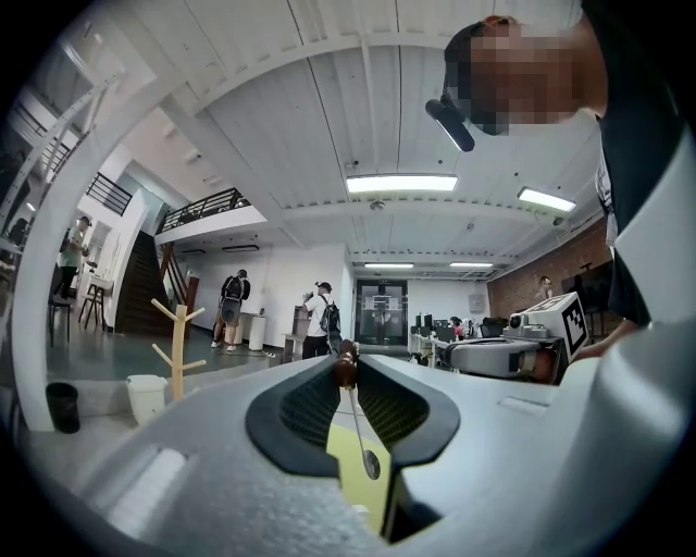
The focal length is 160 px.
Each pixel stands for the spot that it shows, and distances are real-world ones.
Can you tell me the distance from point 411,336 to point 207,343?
19.324 ft

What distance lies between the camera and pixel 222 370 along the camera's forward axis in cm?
167.0

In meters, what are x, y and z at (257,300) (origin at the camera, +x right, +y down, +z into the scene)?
(-2.283, 0.622, 3.811)

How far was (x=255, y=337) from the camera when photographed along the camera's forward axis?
305.8 centimetres

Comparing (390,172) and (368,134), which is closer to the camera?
(368,134)

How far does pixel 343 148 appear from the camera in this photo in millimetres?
1683

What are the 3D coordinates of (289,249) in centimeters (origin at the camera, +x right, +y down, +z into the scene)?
(-151.2, -69.6, 412.4)

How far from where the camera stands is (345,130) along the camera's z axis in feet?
4.76

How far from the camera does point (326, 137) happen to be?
5.084ft

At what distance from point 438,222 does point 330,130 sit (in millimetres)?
2574

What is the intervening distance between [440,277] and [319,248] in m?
4.40

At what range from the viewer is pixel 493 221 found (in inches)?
101.24

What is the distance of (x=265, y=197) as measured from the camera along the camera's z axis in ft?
7.92

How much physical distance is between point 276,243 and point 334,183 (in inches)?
105.36

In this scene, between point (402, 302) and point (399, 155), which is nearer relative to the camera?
point (399, 155)

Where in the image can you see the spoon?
(358, 425)

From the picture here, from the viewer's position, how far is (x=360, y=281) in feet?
20.13

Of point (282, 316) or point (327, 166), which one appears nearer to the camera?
point (327, 166)
